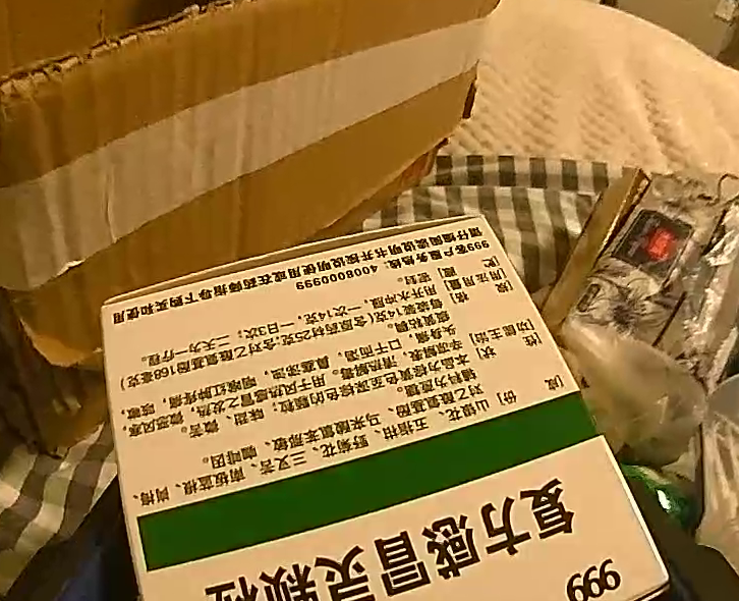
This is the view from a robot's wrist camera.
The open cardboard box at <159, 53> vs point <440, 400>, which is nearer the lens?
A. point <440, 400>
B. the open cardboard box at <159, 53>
A
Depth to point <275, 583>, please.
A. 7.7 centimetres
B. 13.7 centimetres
A
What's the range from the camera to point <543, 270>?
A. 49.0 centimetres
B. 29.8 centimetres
B
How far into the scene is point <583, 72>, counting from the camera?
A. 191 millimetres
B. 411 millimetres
B
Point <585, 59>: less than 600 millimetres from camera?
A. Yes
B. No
A
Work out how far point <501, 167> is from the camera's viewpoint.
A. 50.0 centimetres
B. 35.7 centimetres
B
